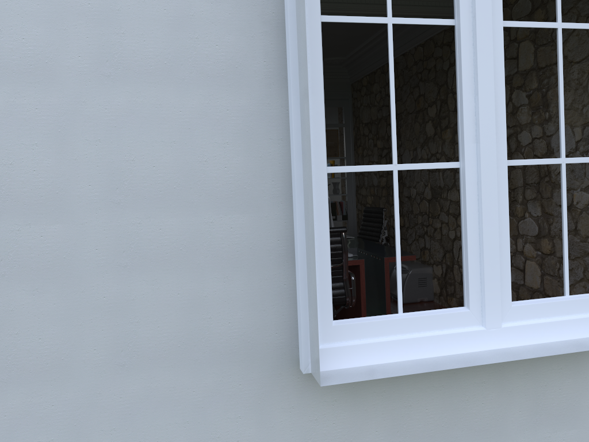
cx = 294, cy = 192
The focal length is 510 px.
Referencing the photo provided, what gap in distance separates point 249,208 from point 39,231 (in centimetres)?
72

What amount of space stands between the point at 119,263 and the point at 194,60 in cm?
77

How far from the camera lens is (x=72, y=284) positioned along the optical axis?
176cm

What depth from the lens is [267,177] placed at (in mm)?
1906

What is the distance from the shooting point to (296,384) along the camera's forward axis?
1.94 meters

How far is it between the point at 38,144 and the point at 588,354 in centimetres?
238

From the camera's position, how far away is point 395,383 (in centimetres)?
203

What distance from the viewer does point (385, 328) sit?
1.89m

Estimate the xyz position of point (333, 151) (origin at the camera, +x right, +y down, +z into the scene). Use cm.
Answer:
(61, -64, 783)

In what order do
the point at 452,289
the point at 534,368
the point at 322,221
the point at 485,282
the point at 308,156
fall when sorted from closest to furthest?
the point at 308,156 → the point at 322,221 → the point at 485,282 → the point at 534,368 → the point at 452,289

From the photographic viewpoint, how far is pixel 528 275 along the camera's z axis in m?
3.95

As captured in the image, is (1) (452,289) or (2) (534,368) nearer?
(2) (534,368)

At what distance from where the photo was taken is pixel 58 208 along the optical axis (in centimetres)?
175

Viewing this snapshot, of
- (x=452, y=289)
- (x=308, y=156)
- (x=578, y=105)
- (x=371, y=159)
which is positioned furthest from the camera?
(x=371, y=159)

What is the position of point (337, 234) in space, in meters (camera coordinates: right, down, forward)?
(0.31, 0.30, 3.63)

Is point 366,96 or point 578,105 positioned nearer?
point 578,105

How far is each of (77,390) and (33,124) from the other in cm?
93

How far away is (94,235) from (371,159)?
562 centimetres

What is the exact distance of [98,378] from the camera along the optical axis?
179 cm

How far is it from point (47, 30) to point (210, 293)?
1075mm

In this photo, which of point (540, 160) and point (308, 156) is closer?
point (308, 156)

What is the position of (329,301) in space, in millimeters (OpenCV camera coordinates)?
(128, 395, 1842)

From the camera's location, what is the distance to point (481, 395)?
2117 millimetres
